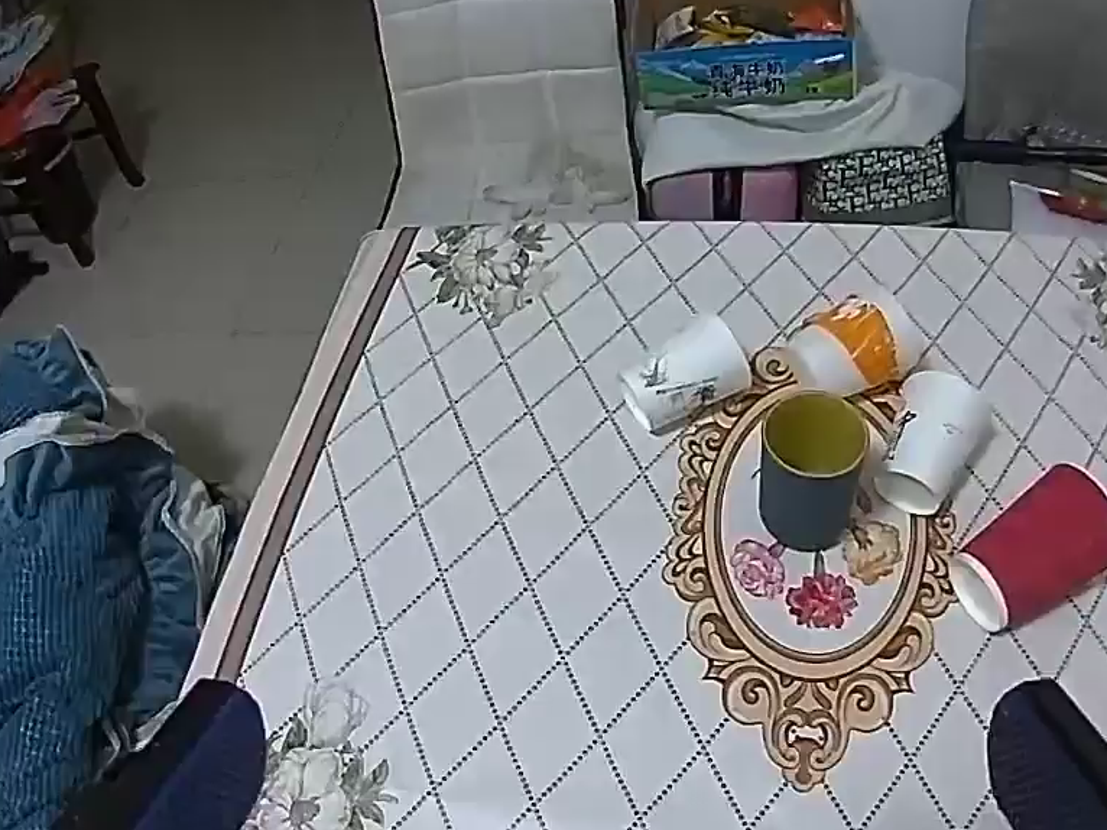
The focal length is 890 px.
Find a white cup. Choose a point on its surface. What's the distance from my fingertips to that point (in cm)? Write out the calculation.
Where the fingertips would meet: at (620, 657), depth ≈ 13.1 cm
White cup: at (948, 420), depth ≈ 61.3 cm
Ahead = object depth - fingertip depth = 61.3 - 13.1 = 48.2 cm
Right of the fingertips ≈ 23.7 cm
Down from the fingertips ≈ -3.9 cm
Straight-line distance = √(ahead² + right² + down²) = √(48.2² + 23.7² + (-3.9)²) = 53.9 cm
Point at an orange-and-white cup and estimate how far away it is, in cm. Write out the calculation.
Location: (851, 349)
Opposite edges: (836, 304), (875, 388)
Size in the image = √((875 - 836)² + (388 - 304)²) = 93 px
Actual size ≈ 7.2 cm
Depth = focal length × actual size / size in the image = 890 × 7.2 / 93 = 68.9 cm
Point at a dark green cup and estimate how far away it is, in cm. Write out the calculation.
Location: (812, 440)
Opposite edges: (760, 469), (858, 474)
Size in the image = √((858 - 760)² + (474 - 469)²) = 98 px
Actual size ≈ 6.3 cm
Depth = focal length × actual size / size in the image = 890 × 6.3 / 98 = 57.2 cm
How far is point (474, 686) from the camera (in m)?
0.584
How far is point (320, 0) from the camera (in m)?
3.065
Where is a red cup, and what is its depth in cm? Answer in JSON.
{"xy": [1052, 538], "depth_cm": 53.6}
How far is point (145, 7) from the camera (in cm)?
337.9
